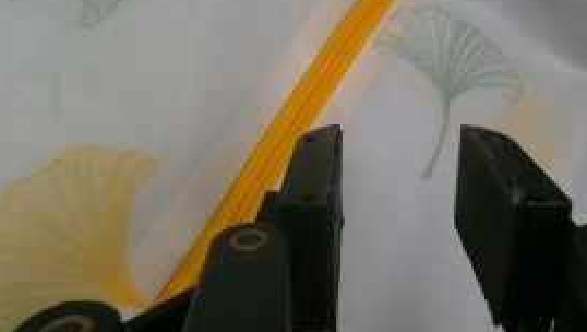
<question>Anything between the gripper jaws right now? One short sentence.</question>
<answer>No, the jaws are open and not holding anything.</answer>
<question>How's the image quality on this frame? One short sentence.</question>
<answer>It's a bit soft and low-res, but the main shapes are clear.</answer>
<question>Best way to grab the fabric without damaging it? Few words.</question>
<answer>Pinch a fold gently</answer>
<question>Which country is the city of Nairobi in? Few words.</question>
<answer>Kenya</answer>
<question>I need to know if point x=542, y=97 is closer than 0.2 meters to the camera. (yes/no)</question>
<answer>Yes</answer>
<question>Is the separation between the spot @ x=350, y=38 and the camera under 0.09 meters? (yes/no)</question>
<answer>No</answer>
